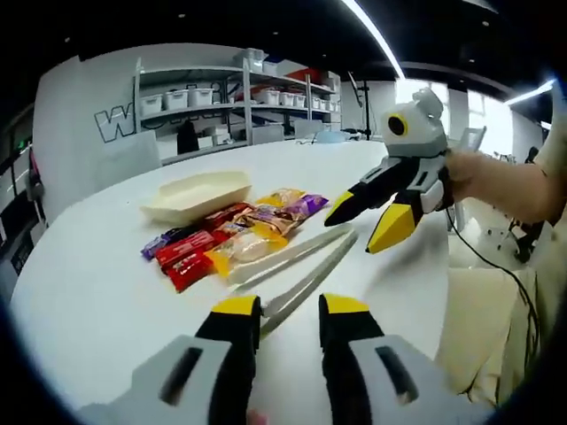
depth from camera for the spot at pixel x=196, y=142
approx. 2.13 m
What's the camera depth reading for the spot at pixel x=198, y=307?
approx. 0.12 m
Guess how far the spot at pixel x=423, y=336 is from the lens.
approx. 0.08 m
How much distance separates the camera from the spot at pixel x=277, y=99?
approx. 2.59 m
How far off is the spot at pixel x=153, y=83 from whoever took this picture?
approx. 1.45 m
